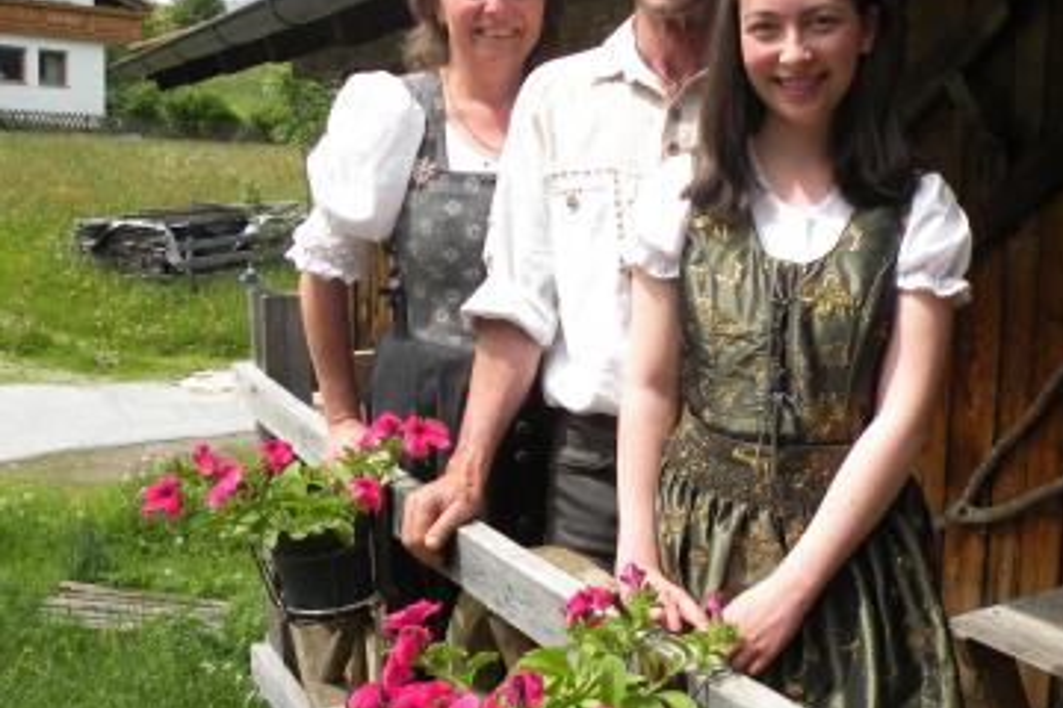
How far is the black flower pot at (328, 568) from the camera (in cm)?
240.6
